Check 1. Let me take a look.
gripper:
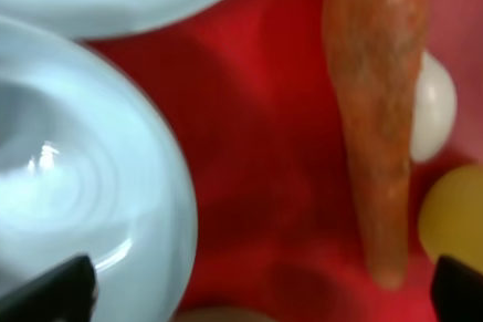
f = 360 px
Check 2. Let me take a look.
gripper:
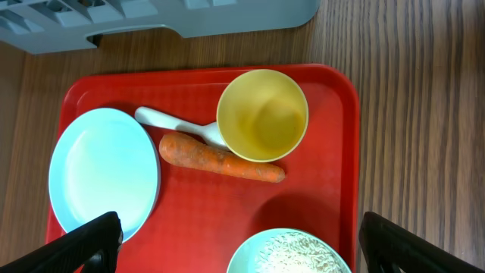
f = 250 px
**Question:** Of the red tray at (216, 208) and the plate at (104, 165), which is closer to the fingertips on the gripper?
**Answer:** red tray

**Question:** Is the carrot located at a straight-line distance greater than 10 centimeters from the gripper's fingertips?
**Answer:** yep

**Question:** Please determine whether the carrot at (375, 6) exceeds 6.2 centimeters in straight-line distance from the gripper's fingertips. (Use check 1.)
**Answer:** yep

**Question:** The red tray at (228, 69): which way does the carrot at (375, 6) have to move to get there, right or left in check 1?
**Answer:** left

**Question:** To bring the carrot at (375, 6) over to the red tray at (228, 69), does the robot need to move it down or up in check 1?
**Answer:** down

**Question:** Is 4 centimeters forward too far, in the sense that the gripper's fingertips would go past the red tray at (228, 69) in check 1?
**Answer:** nope

